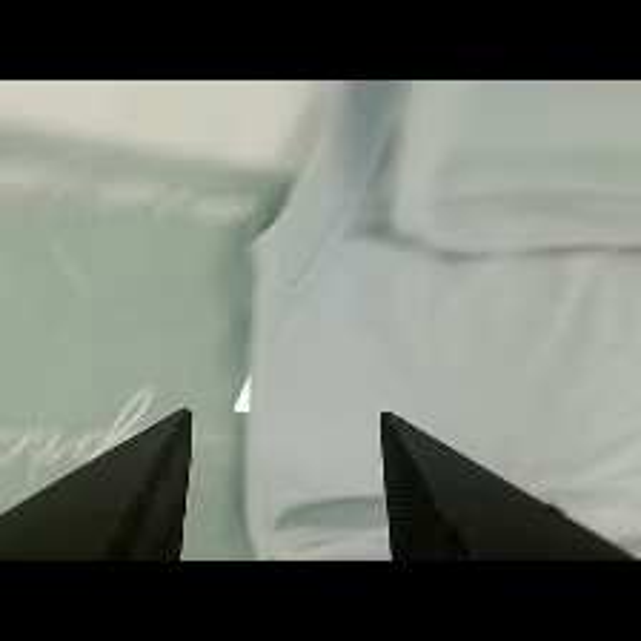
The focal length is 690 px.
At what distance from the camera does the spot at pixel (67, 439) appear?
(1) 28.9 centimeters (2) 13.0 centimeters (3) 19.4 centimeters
(1) 28.9 centimeters
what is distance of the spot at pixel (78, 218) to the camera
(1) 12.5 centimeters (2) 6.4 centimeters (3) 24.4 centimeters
(3) 24.4 centimeters
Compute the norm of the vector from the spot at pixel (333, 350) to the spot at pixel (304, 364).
1.4 centimeters
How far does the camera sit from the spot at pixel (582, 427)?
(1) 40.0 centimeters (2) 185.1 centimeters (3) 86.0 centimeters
(1) 40.0 centimeters
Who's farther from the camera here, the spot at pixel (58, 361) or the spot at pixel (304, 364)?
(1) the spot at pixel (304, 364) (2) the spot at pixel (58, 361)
(1) the spot at pixel (304, 364)
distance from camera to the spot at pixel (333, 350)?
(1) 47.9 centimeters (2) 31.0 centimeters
(2) 31.0 centimeters
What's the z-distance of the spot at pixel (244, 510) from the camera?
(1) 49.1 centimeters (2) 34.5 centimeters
(2) 34.5 centimeters
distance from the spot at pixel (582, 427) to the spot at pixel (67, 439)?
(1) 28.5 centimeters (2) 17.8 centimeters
(1) 28.5 centimeters
